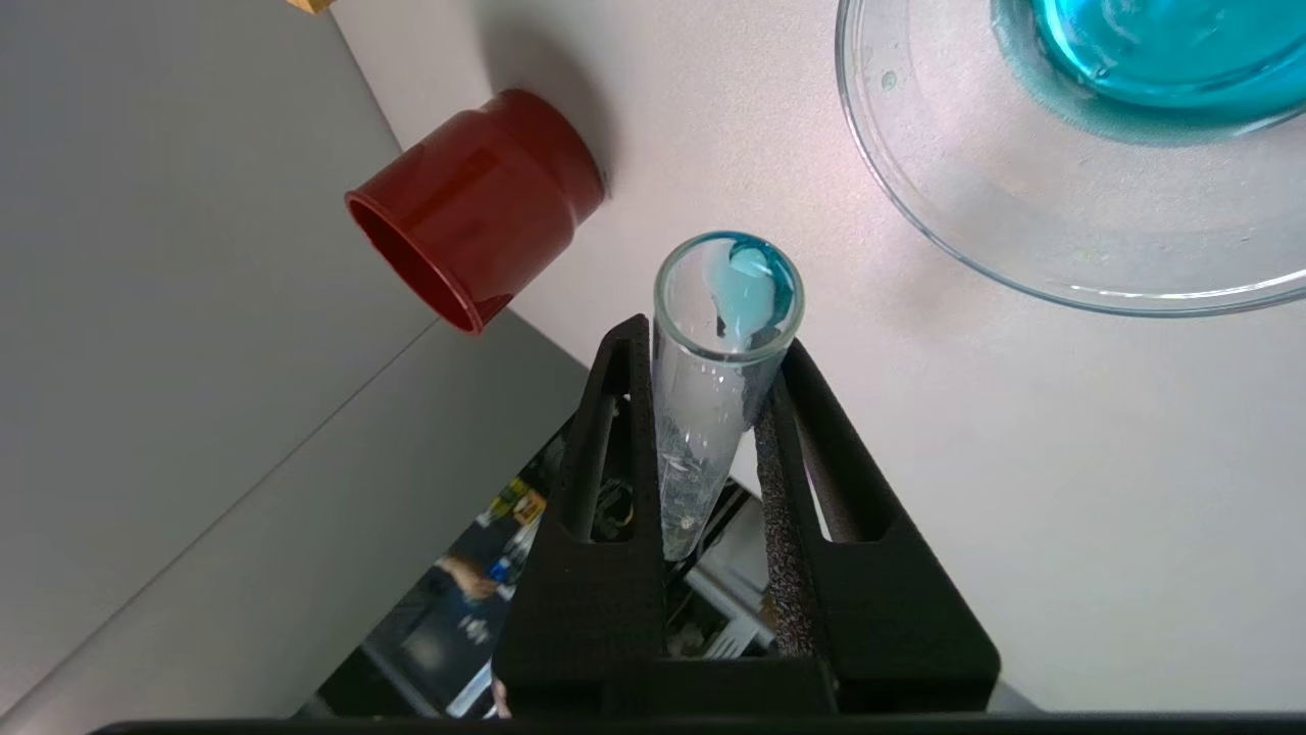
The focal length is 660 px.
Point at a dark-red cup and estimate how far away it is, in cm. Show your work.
Pixel: (469, 212)
Edge pixels: (428, 135), (544, 268)
Size in the image = sqrt((544 - 428)^2 + (268 - 135)^2) = 176 px
Real size ≈ 7.5 cm
Distance = focal length * real size / size in the image = 660 * 7.5 / 176 = 28.1 cm
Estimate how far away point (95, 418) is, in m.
0.41
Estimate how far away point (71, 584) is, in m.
0.47
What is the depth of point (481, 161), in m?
0.28
